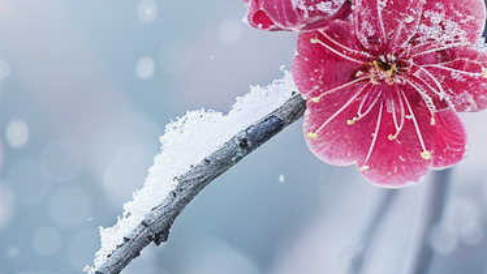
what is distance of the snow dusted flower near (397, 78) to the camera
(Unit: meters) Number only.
0.117
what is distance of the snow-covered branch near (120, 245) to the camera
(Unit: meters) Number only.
0.112
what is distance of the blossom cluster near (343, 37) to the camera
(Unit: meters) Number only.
0.113
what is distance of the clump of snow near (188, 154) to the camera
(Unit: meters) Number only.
0.127
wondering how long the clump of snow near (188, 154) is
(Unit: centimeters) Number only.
3.7
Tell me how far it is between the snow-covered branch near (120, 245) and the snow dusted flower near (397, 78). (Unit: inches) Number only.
1.6
